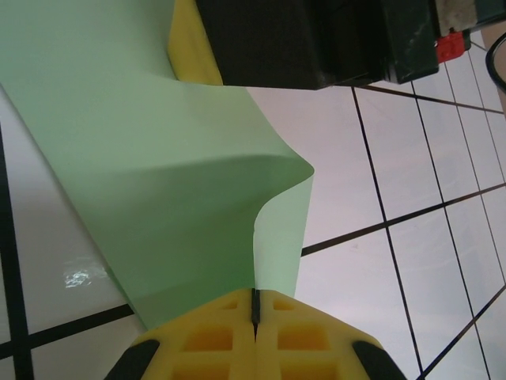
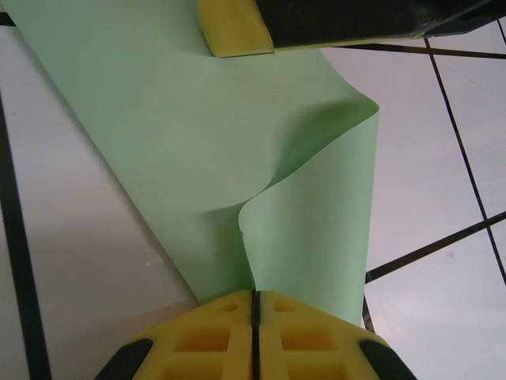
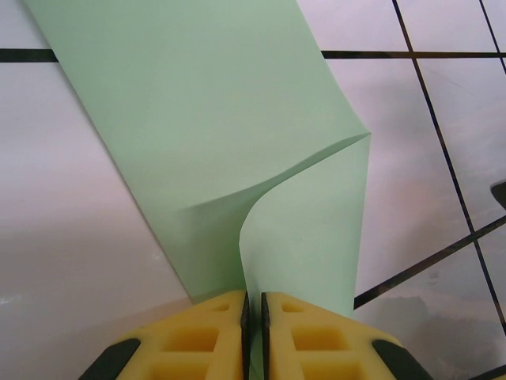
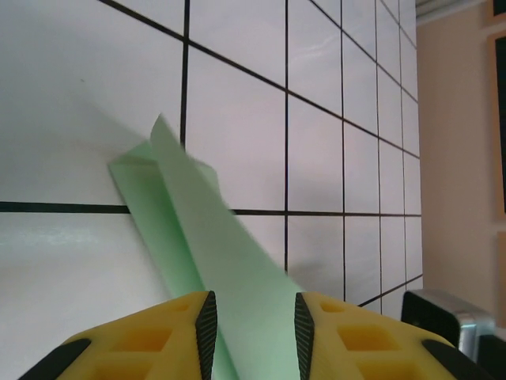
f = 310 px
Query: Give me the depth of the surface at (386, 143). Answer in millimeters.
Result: 428 millimetres
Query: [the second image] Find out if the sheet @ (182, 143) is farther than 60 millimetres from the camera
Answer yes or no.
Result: yes
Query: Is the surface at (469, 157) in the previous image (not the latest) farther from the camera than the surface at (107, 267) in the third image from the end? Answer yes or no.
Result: yes
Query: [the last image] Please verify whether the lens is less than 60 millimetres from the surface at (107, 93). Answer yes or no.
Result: no
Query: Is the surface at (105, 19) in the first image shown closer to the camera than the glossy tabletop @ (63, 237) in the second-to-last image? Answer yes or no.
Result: no
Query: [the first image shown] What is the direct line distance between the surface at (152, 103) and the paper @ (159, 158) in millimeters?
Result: 23 millimetres
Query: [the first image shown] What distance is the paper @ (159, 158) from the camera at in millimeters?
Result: 123 millimetres
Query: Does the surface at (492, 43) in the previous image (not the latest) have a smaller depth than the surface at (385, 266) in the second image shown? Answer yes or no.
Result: no
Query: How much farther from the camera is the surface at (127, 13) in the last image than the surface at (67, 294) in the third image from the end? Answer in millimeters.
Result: 81 millimetres
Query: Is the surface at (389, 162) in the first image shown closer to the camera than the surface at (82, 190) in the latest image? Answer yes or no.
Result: no
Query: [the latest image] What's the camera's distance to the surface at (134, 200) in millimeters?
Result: 156 millimetres
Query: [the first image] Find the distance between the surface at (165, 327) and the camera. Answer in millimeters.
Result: 69 millimetres
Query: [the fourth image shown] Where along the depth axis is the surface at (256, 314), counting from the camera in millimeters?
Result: 216 millimetres
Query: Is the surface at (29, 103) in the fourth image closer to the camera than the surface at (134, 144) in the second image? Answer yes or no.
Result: no
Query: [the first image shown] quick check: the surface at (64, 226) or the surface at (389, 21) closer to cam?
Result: the surface at (389, 21)
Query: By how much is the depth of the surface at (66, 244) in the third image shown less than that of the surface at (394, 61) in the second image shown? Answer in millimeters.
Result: 79 millimetres
